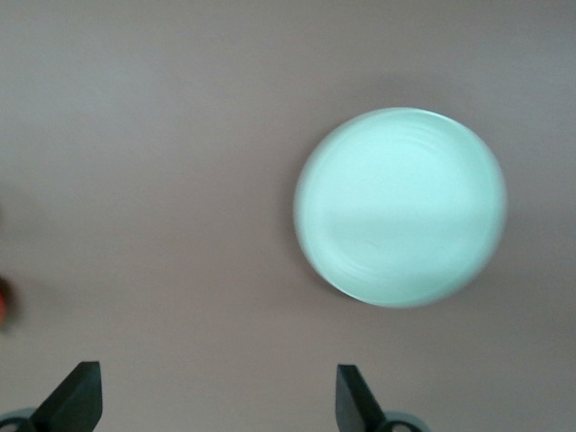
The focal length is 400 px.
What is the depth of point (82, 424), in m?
0.13
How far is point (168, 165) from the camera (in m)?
0.48
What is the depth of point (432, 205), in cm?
46.2
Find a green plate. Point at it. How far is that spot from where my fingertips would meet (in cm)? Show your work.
Where the fingertips would meet: pixel (222, 373), depth ≈ 16.4 cm
Green plate: pixel (401, 195), depth ≈ 46.2 cm
Ahead = object depth - fingertip depth = 46.2 - 16.4 = 29.8 cm
Right of the fingertips ≈ 18.8 cm
Down from the fingertips ≈ -9.8 cm
Straight-line distance = sqrt(ahead^2 + right^2 + down^2) = sqrt(29.8^2 + 18.8^2 + (-9.8)^2) = 36.6 cm
